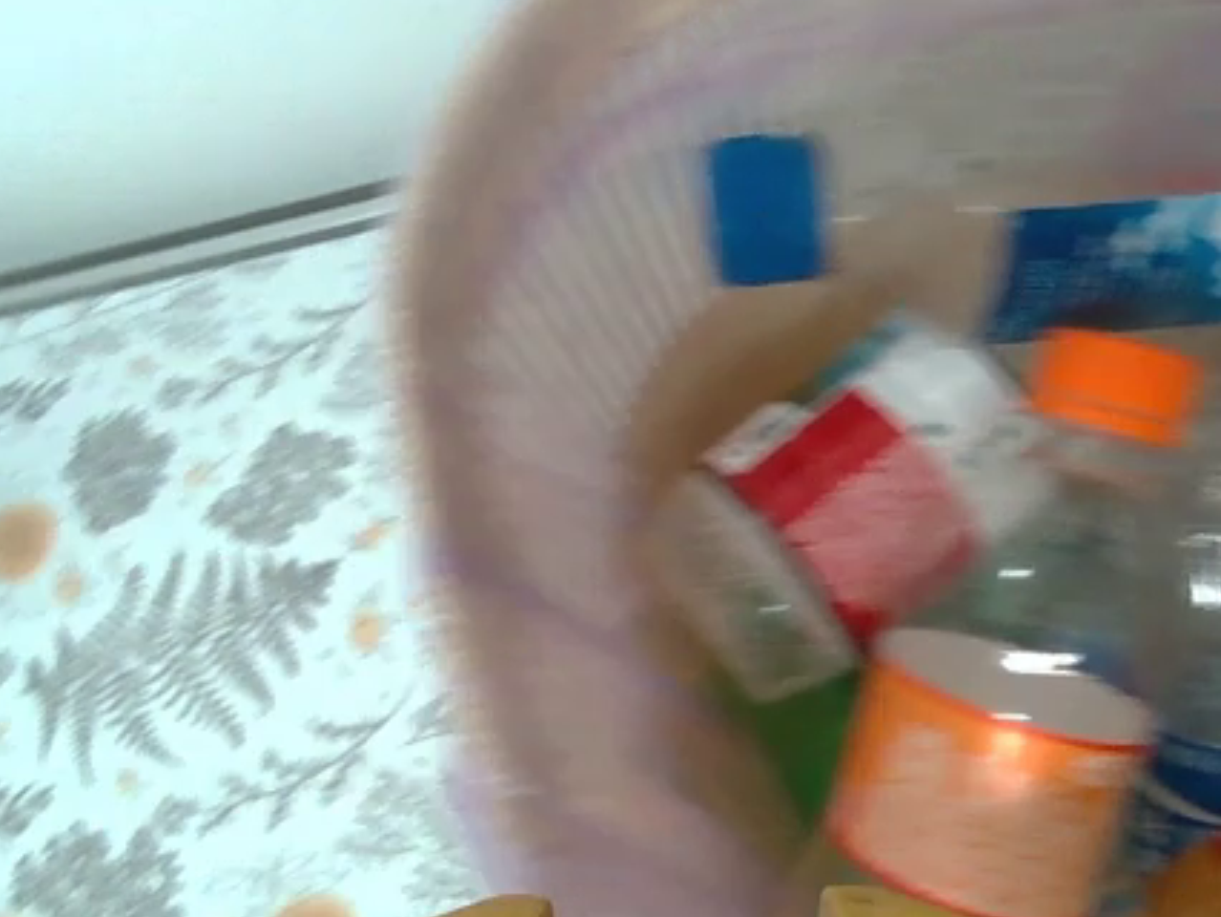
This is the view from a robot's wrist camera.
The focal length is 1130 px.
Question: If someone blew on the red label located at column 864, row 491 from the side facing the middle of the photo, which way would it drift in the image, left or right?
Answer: right

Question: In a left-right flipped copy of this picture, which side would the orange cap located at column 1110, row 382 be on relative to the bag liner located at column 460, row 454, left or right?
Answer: left

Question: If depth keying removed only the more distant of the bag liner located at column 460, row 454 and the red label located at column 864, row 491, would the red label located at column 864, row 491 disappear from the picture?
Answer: yes

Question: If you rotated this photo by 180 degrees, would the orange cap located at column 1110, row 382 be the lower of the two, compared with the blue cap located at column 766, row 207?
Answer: no

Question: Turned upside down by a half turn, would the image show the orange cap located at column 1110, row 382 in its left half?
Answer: yes

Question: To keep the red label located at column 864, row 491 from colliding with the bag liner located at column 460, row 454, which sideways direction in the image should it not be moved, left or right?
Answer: left

